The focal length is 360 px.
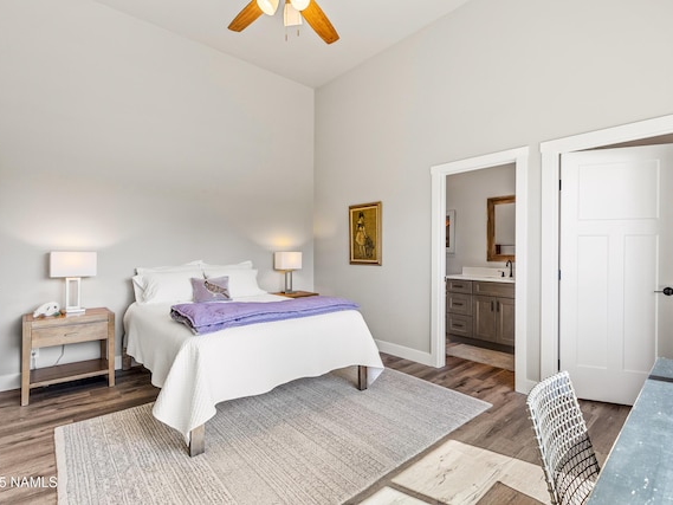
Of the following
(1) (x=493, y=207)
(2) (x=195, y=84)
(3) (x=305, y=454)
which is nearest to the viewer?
(3) (x=305, y=454)

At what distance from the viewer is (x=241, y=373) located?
2.44 meters

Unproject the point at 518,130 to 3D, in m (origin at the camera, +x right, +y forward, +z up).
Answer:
(1.63, 3.20, 1.09)

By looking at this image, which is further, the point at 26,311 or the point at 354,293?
the point at 354,293

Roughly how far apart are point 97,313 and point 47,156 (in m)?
1.56

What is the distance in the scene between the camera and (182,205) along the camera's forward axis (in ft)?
14.0

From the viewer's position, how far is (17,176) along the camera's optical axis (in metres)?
3.29

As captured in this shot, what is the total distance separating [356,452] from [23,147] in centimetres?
383

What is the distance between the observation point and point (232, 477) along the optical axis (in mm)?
2009

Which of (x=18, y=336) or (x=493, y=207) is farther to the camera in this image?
(x=493, y=207)

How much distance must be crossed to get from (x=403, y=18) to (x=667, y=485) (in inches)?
166

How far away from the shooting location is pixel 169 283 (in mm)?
3785

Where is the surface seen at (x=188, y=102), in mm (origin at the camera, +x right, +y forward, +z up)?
(-1737, 4282, 1768)

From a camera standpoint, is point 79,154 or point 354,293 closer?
point 79,154

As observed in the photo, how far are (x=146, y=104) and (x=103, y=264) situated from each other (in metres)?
1.78

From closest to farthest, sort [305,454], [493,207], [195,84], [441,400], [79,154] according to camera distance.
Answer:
[305,454], [441,400], [79,154], [195,84], [493,207]

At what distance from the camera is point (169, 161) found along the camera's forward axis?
13.7 feet

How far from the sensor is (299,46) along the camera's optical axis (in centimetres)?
433

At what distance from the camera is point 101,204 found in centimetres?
372

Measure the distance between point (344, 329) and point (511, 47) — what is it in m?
2.92

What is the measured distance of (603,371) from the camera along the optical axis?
9.44ft

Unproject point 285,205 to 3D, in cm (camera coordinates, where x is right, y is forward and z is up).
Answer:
(-73, 522, 68)

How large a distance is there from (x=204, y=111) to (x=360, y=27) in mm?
2062
